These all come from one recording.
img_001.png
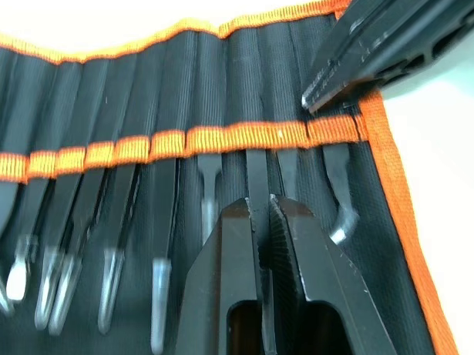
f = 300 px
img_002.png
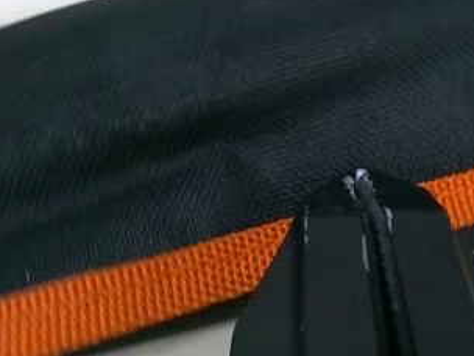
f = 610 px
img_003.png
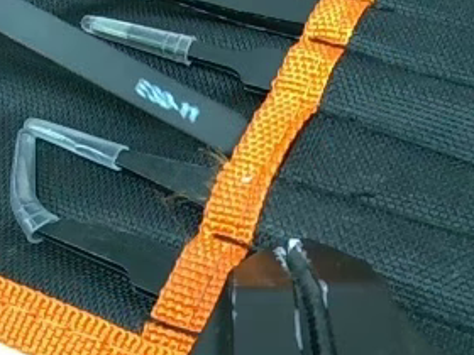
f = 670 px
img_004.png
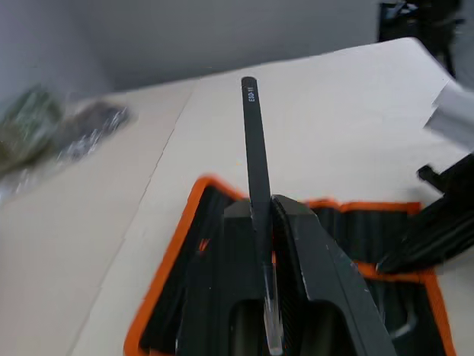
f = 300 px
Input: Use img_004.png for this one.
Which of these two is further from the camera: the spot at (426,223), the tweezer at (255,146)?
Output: the spot at (426,223)
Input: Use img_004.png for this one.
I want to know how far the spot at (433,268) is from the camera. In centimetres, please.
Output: approx. 20.3 cm
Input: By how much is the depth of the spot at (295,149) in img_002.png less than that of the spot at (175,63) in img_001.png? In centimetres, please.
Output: 2.1 cm
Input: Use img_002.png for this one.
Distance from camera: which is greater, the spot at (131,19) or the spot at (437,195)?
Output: the spot at (131,19)
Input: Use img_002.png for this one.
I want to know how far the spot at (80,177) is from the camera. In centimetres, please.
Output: approx. 11.2 cm
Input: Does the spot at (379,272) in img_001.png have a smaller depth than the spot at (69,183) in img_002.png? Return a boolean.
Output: true
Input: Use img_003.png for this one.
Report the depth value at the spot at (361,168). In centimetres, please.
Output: approx. 11.7 cm
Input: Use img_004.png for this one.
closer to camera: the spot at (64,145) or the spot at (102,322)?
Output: the spot at (102,322)
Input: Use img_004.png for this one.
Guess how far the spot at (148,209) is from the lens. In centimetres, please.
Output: approx. 32.7 cm
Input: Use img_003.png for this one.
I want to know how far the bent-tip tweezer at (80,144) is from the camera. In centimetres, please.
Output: approx. 12.8 cm
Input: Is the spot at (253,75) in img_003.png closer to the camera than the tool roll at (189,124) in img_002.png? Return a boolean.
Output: false
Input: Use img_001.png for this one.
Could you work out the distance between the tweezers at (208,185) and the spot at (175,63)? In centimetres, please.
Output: approx. 5.8 cm
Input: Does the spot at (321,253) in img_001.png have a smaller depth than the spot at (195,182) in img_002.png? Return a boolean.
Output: true
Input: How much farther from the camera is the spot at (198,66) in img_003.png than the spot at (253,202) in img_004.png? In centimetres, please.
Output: 4.3 cm
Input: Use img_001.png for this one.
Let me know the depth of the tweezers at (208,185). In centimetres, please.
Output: approx. 10.7 cm
